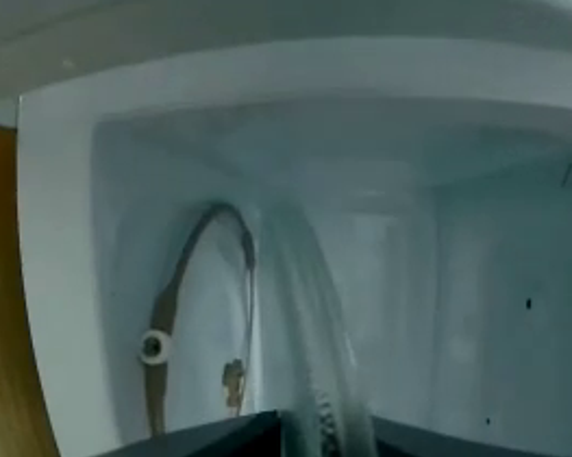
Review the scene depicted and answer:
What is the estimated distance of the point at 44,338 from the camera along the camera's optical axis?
74 mm

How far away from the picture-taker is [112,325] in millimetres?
78

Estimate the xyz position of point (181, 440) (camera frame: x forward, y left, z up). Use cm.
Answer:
(7.3, 2.7, -5.5)

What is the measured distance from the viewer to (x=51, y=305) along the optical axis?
7.3 centimetres

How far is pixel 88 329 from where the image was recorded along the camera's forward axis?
0.242 ft

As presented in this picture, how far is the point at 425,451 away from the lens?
0.062 meters

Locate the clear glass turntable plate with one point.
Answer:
[327, 447]

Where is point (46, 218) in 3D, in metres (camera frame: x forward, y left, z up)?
(0.073, 0.061, 0.003)

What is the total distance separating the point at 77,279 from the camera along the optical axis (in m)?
0.073

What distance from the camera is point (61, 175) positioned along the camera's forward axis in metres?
0.072

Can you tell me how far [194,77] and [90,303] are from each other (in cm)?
6.0

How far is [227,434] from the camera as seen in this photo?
0.263ft
